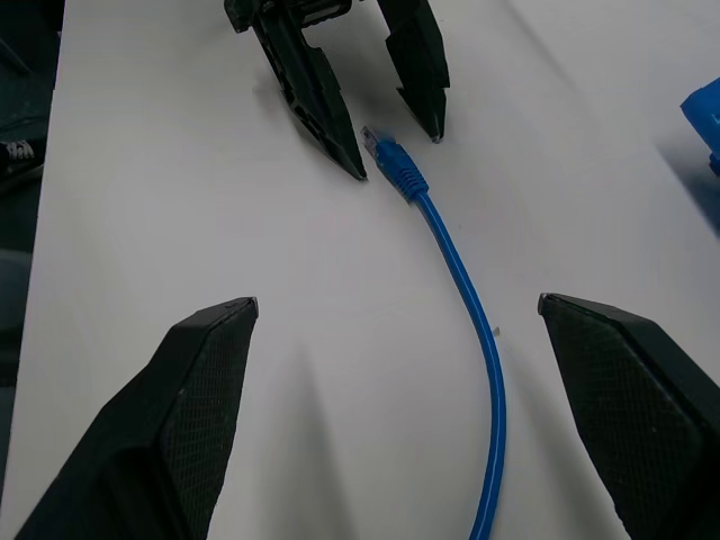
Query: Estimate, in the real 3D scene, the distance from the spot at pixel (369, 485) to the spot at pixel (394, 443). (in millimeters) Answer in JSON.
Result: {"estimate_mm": 15}
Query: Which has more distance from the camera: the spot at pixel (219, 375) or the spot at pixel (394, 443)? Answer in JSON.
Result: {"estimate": "spot at pixel (394, 443)"}
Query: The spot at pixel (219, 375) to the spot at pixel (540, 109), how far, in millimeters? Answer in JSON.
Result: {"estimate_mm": 218}
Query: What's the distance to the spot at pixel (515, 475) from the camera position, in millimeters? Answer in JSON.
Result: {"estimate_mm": 142}
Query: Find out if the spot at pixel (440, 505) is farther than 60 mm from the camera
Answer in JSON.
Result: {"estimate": true}
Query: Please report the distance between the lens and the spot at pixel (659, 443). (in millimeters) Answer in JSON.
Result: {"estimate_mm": 63}
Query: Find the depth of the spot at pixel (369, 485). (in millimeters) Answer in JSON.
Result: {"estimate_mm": 140}
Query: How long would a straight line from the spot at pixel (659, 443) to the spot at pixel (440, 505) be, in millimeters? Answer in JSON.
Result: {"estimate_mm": 88}
